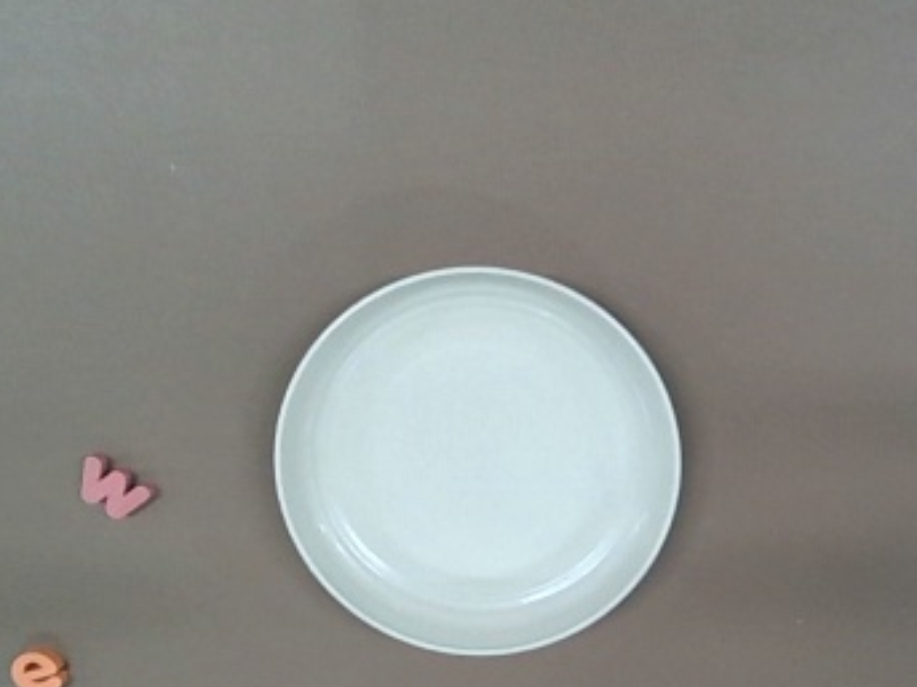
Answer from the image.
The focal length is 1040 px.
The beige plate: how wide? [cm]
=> 19.9 cm
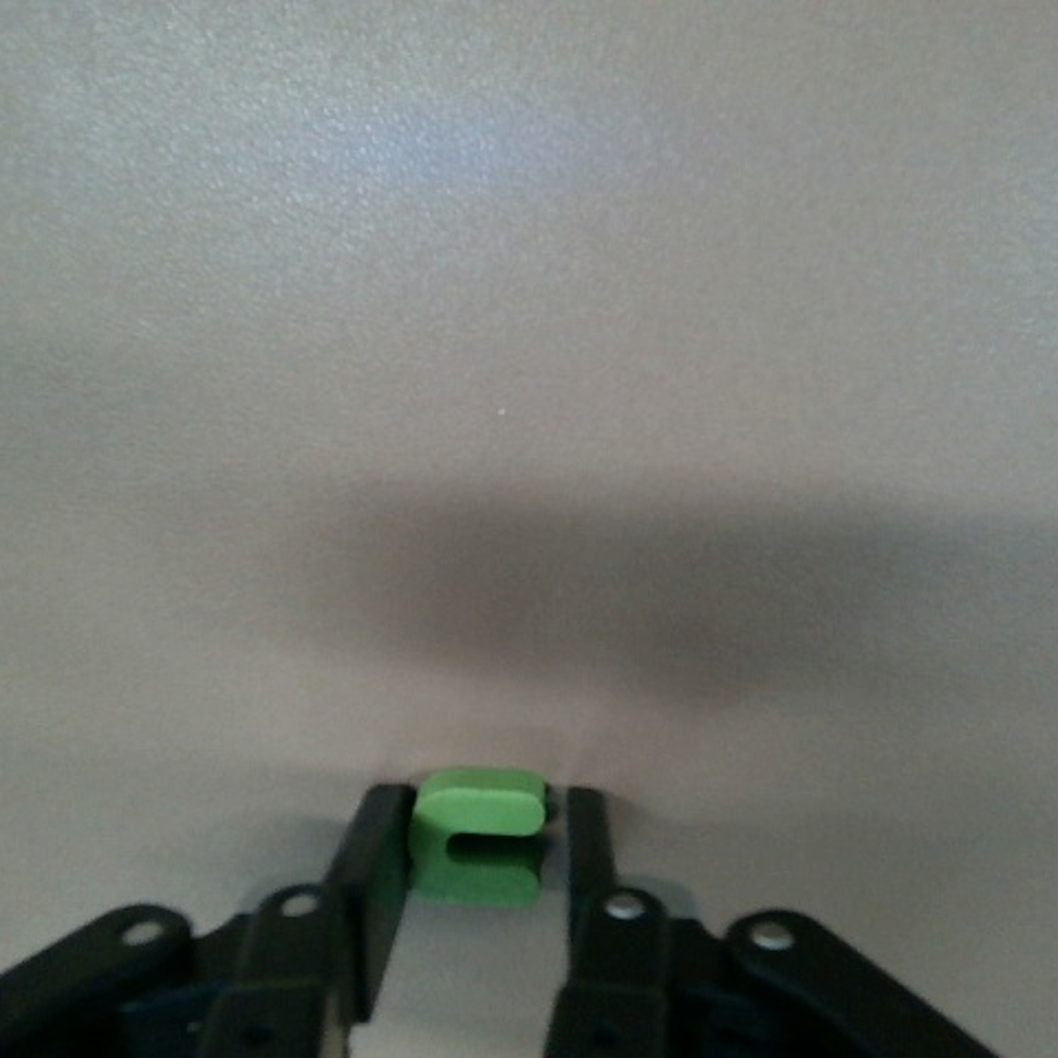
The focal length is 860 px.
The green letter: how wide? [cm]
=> 2.5 cm
